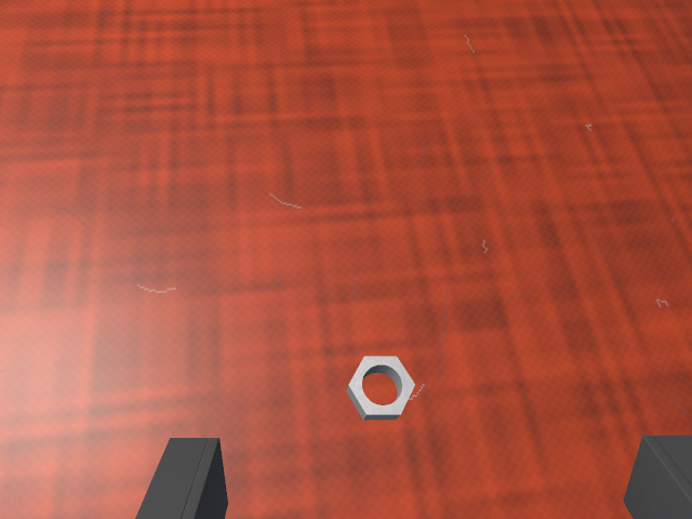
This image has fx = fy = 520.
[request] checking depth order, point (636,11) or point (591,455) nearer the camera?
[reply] point (591,455)
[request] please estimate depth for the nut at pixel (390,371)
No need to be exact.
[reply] 5 inches
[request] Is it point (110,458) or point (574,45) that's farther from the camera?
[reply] point (574,45)
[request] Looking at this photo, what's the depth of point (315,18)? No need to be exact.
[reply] 7 inches
